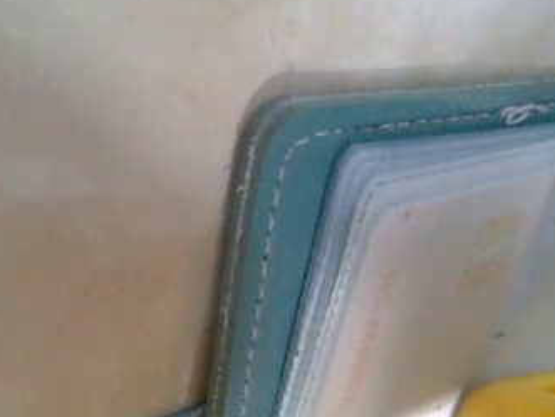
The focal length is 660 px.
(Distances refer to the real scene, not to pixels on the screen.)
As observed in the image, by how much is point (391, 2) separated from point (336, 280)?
3.1 centimetres

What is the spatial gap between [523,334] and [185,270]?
0.08 m

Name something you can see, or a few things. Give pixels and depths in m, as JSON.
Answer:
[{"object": "card holder", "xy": [270, 303], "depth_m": 0.078}]

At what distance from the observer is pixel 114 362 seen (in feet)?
0.24

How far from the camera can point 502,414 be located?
116mm

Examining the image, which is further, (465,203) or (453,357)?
(453,357)

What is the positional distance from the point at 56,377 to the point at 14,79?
33mm

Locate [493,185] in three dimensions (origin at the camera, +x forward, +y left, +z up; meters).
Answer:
(0.094, -0.028, 0.003)

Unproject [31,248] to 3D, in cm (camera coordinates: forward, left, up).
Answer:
(5.9, 2.3, -0.4)

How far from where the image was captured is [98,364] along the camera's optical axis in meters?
0.07

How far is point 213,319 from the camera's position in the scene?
0.08 meters

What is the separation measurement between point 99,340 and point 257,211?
22mm

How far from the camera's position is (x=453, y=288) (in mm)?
101

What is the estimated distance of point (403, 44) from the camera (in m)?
0.08

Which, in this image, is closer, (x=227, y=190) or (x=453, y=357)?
(x=227, y=190)

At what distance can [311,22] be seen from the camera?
0.07m

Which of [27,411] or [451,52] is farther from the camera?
[451,52]

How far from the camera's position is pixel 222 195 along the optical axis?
7.2 centimetres
